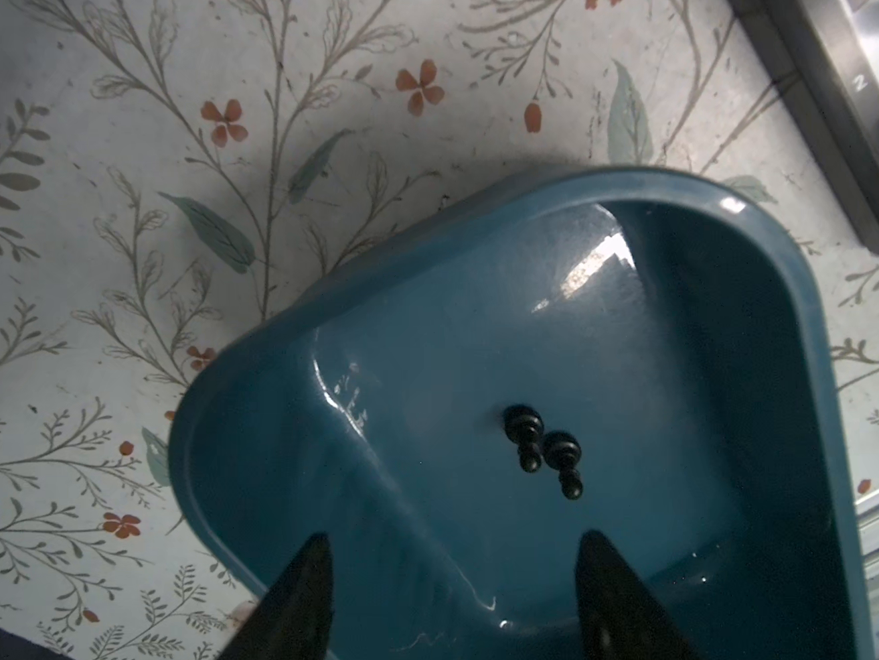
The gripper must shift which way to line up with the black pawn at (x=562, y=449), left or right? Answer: Right.
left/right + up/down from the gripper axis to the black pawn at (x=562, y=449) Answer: 1.9 in to the right, then 1.9 in down.
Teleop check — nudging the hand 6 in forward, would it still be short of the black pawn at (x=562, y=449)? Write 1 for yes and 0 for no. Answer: 0
